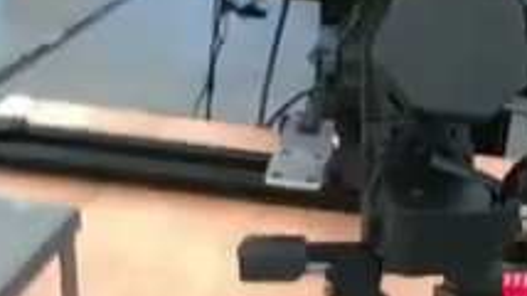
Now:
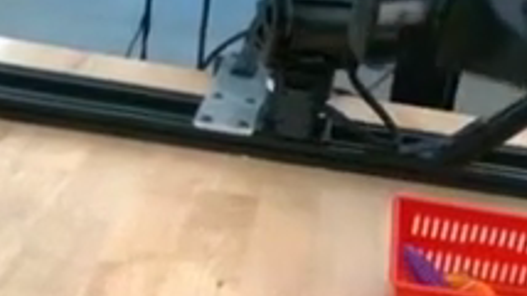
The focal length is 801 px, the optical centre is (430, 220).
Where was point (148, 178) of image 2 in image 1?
[225, 234]
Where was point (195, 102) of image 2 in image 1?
[265, 160]
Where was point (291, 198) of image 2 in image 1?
hidden
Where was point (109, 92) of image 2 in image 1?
[185, 153]
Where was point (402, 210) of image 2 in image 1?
hidden
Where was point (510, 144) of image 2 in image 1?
out of view
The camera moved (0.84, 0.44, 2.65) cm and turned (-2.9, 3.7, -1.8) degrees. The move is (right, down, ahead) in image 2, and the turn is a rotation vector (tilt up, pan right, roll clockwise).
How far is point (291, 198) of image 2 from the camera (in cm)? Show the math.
Same point in image 1: hidden, so can't triangulate
Depth by eye: about 63.9 cm
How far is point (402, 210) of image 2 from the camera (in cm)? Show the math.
Same point in image 1: hidden, so can't triangulate
Depth by eye: about 55.7 cm
